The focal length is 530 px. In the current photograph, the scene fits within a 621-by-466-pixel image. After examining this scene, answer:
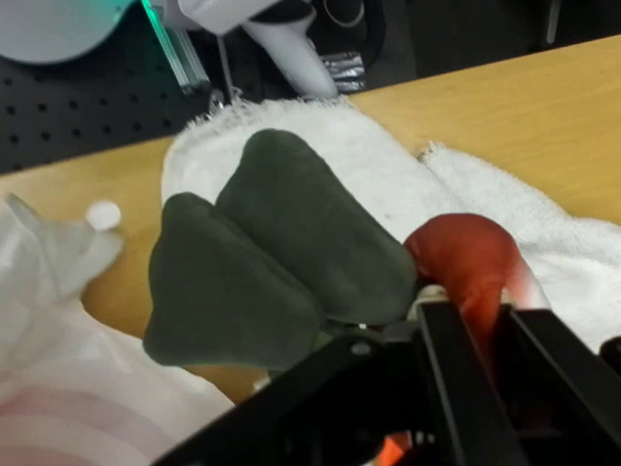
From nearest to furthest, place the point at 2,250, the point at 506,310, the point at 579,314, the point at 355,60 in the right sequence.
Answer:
the point at 506,310
the point at 2,250
the point at 579,314
the point at 355,60

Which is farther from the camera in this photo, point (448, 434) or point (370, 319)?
point (370, 319)

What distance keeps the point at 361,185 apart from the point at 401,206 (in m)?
0.036

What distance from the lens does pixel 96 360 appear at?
400mm

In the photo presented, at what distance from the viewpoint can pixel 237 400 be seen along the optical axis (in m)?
0.402

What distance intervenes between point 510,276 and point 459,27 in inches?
51.27

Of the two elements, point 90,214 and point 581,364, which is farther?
point 90,214

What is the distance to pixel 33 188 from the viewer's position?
1.358 feet

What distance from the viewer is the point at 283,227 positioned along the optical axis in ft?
0.573

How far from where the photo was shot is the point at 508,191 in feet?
1.324

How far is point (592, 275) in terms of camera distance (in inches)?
15.48

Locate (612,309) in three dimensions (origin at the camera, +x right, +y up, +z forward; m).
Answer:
(0.234, -0.059, 0.391)

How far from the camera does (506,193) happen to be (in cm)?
40.4

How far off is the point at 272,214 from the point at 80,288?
0.921 ft

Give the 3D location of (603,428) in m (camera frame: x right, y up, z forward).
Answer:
(0.049, -0.033, 0.084)

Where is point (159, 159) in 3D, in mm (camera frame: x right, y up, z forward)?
(-114, 56, 418)

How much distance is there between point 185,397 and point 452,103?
1.002 feet

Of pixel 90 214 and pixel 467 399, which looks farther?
pixel 90 214

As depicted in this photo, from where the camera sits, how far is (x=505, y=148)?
0.418 meters

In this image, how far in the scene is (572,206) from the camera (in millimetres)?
415

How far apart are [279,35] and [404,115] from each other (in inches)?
5.06

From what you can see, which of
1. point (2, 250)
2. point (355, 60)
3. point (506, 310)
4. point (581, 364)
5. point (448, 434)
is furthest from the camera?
point (355, 60)

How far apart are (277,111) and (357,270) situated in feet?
0.928
